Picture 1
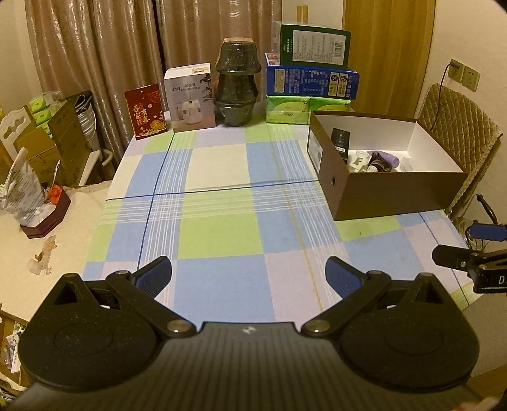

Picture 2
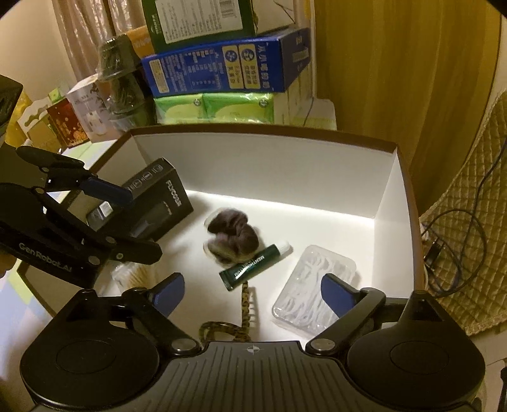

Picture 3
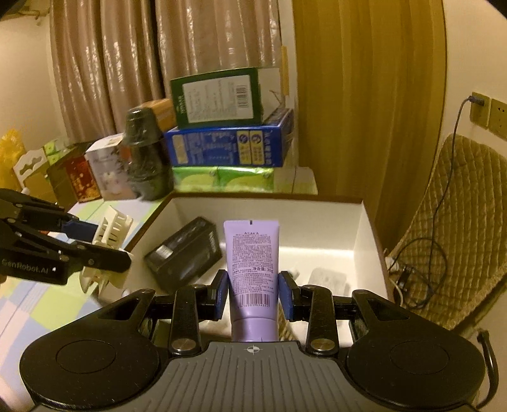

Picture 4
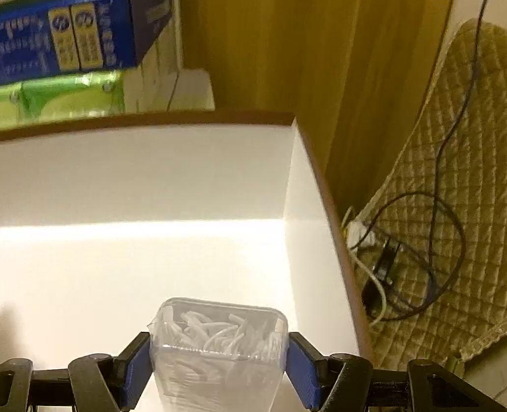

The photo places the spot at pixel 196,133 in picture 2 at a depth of 257 mm.
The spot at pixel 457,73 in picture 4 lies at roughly 515 mm from the camera.
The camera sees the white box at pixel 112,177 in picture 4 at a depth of 288 mm.
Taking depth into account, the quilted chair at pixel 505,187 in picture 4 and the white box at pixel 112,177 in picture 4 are 504 mm apart.
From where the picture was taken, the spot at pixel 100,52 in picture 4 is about 344 mm away.
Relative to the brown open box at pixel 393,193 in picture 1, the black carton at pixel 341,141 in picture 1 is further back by 103 mm.
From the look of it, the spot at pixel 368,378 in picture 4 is 80 mm from the camera.
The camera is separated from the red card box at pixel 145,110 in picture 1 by 594 mm.
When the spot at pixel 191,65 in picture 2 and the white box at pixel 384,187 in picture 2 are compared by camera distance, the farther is the spot at pixel 191,65 in picture 2.
